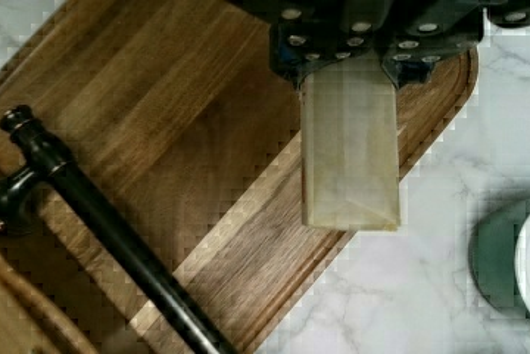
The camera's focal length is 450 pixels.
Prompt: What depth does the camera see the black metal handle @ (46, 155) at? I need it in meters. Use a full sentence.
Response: From the lens, the black metal handle @ (46, 155) is about 0.310 m away.

